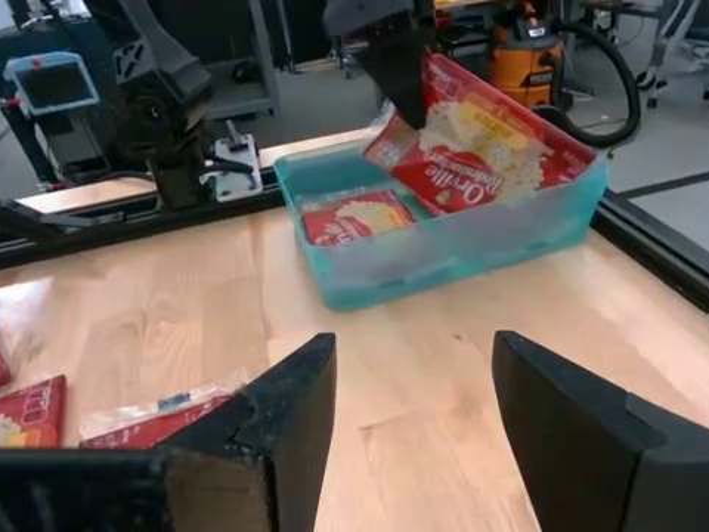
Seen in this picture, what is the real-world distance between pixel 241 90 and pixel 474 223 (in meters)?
2.779

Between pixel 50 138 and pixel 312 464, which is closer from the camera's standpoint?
pixel 312 464

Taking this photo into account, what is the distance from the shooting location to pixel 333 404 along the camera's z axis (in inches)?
3.81

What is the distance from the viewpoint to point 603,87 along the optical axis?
302.9 cm

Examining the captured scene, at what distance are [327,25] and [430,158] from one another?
0.141 meters

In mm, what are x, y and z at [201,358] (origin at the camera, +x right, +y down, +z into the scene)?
(-111, 67, 350)

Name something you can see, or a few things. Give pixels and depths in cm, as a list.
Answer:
- basket [442, 235]: 35.5 cm

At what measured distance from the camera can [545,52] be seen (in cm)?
265.1

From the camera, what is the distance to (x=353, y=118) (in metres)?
2.907

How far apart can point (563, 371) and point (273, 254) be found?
15.33 inches

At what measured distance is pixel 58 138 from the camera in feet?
7.629

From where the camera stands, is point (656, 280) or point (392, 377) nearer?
point (392, 377)

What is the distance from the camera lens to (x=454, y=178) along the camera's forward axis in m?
0.405

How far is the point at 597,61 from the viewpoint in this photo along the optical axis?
9.900 ft

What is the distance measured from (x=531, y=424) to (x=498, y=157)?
344 mm

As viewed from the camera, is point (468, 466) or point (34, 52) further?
point (34, 52)

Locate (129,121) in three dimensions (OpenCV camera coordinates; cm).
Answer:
(-20.9, -13.4, 44.7)

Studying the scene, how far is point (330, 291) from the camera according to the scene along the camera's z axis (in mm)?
355
